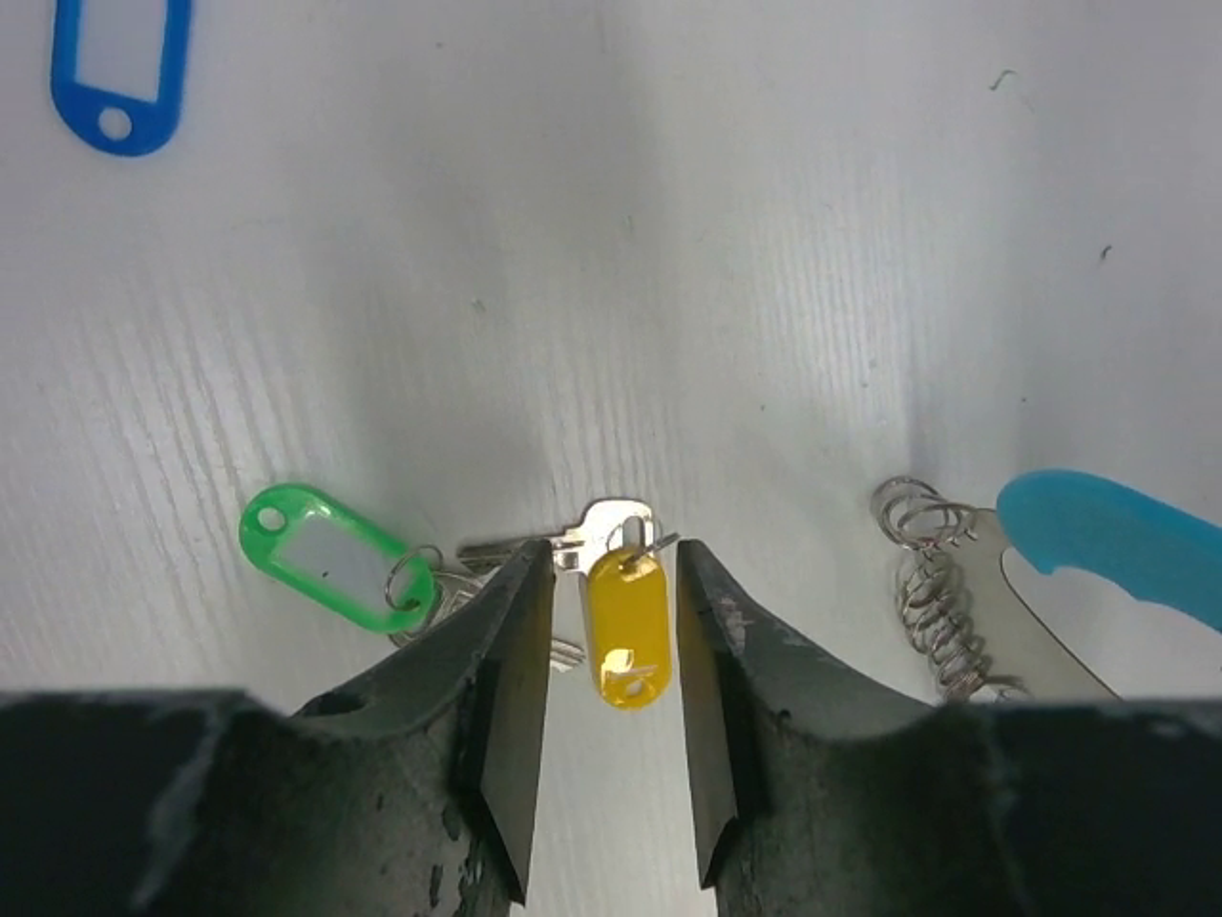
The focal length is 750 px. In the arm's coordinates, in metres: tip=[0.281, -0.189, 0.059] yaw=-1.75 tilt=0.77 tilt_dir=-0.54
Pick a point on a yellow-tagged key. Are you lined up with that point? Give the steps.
Yellow-tagged key: pixel (627, 623)
Going straight down, the gripper lands at: (553, 502)
Error right in the picture: about 0.020 m
Error up in the picture: about -0.035 m
Picture right, in the arm's axes = (cos(yaw), sin(yaw)) = (cos(-1.75), sin(-1.75)) = (-0.178, -0.984)
Picture up, in the arm's axes = (-sin(yaw), cos(yaw)) = (0.984, -0.178)
Move = error right * picture right + error up * picture up = 0.020 * (-0.178, -0.984) + (-0.035) * (0.984, -0.178) = (-0.038, -0.013) m
Goal = tip + move = (0.281, -0.189) + (-0.038, -0.013) = (0.243, -0.202) m
Length of the move = sqrt((-0.038)^2 + (-0.013)^2) = 0.040 m
Lined up (within 0.02 m)? 0.040 >= 0.02, so no
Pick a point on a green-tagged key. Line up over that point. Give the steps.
Green-tagged key: pixel (335, 560)
Going straight down, the gripper lands at: (553, 502)
Error right in the picture: about -0.053 m
Error up in the picture: about -0.009 m
Picture right, in the arm's axes = (cos(yaw), sin(yaw)) = (cos(-1.75), sin(-1.75)) = (-0.178, -0.984)
Picture up, in the arm's axes = (-sin(yaw), cos(yaw)) = (0.984, -0.178)
Move = error right * picture right + error up * picture up = -0.053 * (-0.178, -0.984) + (-0.009) * (0.984, -0.178) = (0.001, 0.054) m
Goal = tip + move = (0.281, -0.189) + (0.001, 0.054) = (0.282, -0.135) m
Length of the move = sqrt(0.001^2 + 0.054^2) = 0.054 m
Lined up before the move (within 0.02 m)? 0.054 >= 0.02, so no
